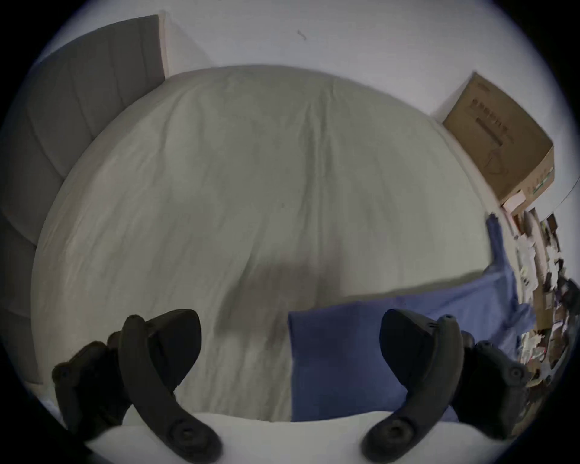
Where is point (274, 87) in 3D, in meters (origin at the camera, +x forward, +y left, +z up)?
(0.313, 0.037, 0.348)

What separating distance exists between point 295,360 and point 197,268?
0.10 metres

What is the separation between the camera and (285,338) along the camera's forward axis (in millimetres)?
103

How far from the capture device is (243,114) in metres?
0.23

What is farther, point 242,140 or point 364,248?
point 242,140

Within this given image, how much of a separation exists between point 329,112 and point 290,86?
164 millimetres

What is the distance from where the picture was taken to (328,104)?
290 millimetres

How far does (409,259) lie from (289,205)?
0.13 metres

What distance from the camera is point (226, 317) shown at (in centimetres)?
10.4

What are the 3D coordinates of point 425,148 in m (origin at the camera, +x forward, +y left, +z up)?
(0.292, -0.322, 0.200)

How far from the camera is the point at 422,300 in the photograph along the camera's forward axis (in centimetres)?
12.6

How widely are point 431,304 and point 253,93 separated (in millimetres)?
450

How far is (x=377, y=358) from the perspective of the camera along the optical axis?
0.10m

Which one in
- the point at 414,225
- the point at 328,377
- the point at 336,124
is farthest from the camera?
the point at 336,124

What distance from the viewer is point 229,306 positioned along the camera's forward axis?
0.354ft

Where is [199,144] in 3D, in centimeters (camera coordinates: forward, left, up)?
(18.0, 11.5, 11.1)

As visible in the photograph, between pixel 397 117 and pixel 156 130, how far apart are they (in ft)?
1.88

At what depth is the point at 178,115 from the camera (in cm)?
21.6

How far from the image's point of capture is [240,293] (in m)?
0.11

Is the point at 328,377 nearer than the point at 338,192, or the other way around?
the point at 328,377

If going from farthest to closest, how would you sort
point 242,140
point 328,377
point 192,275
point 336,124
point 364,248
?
point 336,124
point 242,140
point 364,248
point 192,275
point 328,377
